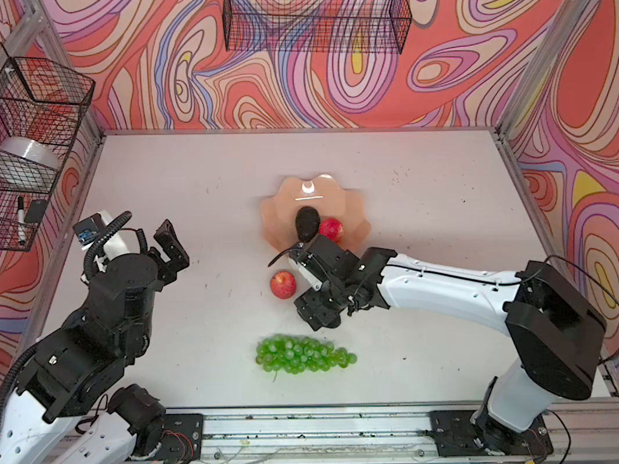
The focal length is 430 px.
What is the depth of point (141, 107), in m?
1.208
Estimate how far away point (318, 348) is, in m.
0.806
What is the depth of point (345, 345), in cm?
85.1
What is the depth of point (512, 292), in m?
0.483
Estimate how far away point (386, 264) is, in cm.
61.6
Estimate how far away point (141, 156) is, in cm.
127.1
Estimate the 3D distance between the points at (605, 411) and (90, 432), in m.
0.898
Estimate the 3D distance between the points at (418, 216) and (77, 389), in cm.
83.5
